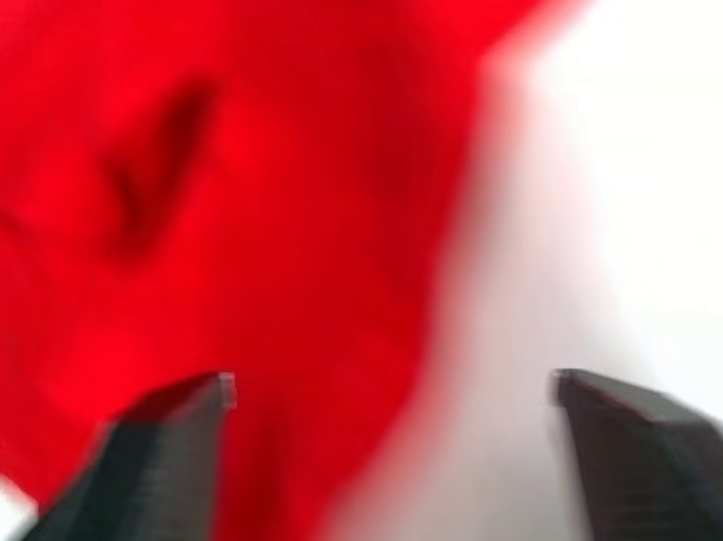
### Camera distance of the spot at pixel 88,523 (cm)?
6.3 cm

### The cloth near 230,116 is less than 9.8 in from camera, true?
Yes

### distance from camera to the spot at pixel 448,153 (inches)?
5.0 in

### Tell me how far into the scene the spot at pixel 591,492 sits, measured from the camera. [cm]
9.2 cm

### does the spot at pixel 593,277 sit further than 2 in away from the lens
Yes

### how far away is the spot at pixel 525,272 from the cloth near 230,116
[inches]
3.0 in

